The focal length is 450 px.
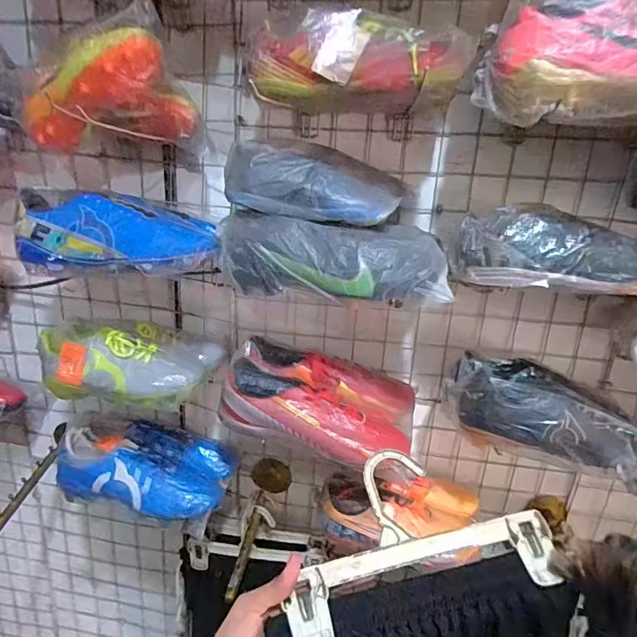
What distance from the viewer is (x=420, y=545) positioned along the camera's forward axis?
391 mm

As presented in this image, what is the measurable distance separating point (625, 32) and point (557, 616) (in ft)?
1.75

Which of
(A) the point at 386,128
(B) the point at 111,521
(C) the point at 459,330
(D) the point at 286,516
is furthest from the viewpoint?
(B) the point at 111,521

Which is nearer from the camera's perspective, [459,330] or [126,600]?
[459,330]

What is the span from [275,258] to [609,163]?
47.3cm

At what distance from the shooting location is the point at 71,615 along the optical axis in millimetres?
1029

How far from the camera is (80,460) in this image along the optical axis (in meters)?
0.69

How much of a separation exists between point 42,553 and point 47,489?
236 millimetres

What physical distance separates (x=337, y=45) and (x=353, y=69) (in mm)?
28

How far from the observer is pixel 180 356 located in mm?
659

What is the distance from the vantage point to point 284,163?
1.809 ft

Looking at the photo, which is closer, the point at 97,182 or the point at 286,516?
the point at 97,182

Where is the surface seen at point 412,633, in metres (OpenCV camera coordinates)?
(0.077, 0.258, 0.357)

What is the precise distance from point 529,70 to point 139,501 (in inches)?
28.34

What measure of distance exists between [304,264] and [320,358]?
0.556 ft

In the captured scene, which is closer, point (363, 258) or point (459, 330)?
point (363, 258)

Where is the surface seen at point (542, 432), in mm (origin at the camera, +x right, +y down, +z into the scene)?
(281, 144, 566)

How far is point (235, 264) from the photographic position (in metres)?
0.57

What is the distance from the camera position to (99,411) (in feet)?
2.73

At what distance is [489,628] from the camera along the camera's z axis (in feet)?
1.21

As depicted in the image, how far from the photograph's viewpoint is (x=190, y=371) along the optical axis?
0.63 metres

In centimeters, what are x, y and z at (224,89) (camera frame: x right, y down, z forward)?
(-13.6, -33.0, 67.1)

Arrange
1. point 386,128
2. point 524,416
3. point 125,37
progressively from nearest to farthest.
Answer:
1. point 125,37
2. point 524,416
3. point 386,128
